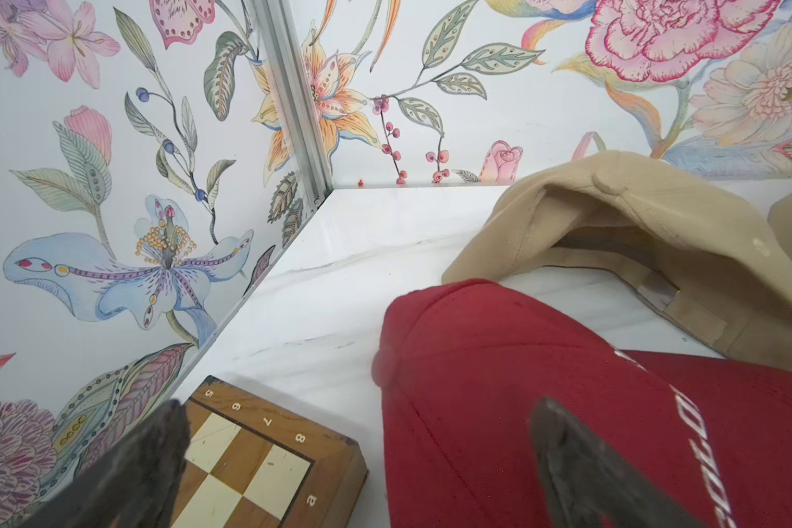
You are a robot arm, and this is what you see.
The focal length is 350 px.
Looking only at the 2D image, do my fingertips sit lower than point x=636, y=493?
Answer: no
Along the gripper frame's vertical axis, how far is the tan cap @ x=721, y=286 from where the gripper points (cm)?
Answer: down by 3.1
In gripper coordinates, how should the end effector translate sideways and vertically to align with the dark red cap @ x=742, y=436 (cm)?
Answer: right by 16.4, down by 5.8
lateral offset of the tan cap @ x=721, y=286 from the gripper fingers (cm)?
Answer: right by 20.2
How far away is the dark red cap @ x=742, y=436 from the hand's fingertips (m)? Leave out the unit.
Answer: 0.177
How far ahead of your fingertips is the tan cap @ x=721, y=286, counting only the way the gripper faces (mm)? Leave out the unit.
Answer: 97
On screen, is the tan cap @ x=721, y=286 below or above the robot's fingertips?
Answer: above
